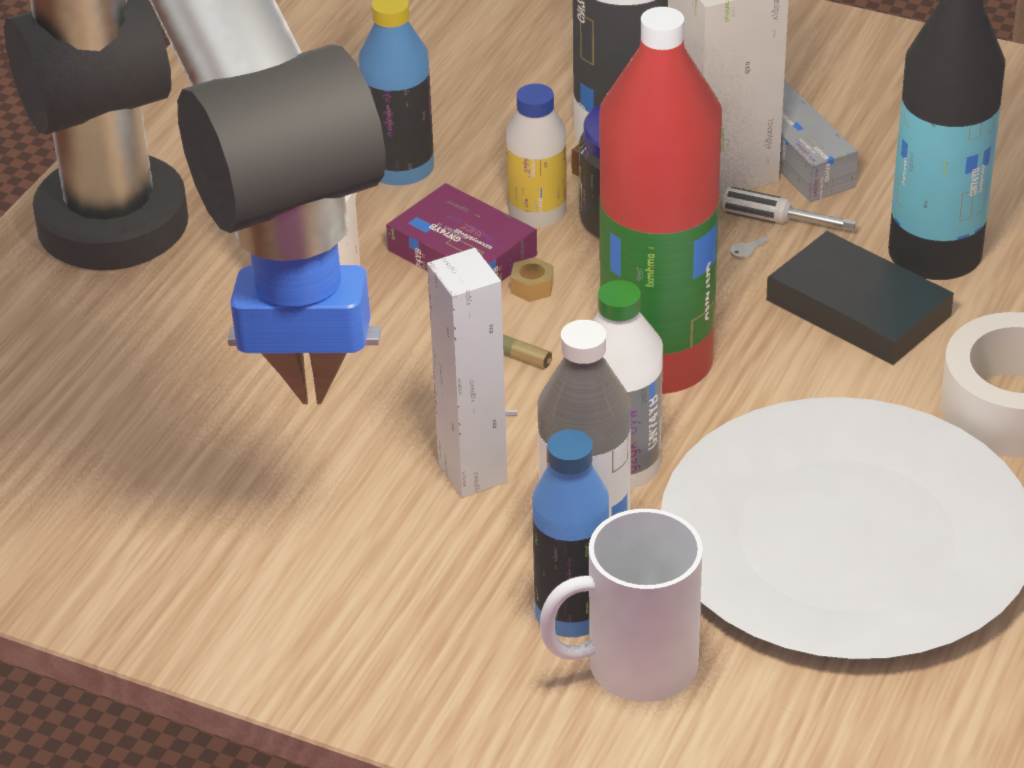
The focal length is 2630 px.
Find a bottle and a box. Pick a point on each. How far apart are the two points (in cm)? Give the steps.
Bottle: at (400, 92), depth ≈ 215.4 cm
Box: at (860, 297), depth ≈ 205.0 cm
Offset in the image plane ≈ 40.2 cm
Depth offset = 215.4 − 205.0 = 10.4 cm
Total distance = √(offset in the image plane² + depth offset²) = √(40.2² + 10.4²) = 41.5 cm
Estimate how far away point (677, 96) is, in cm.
184.8
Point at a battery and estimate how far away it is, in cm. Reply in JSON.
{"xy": [526, 352], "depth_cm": 202.9}
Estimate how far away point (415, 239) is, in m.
2.11
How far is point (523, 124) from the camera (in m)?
2.11
